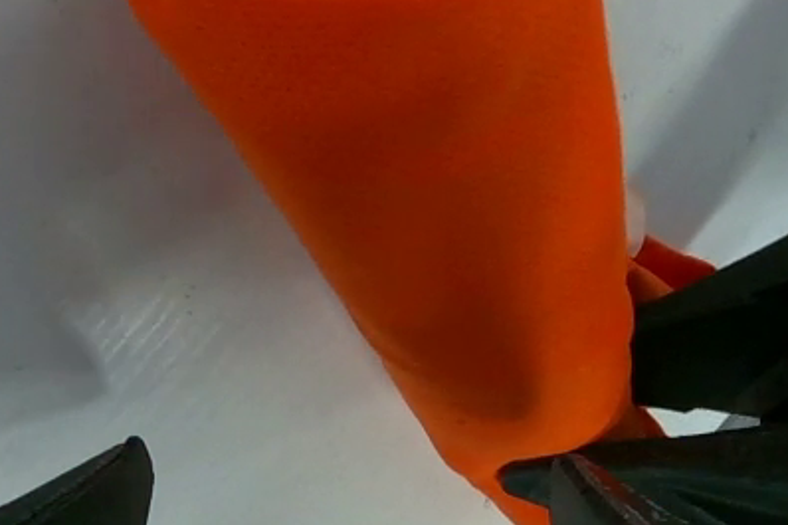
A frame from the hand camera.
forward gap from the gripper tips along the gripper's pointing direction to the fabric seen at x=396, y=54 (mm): 11
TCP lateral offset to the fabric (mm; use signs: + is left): -8
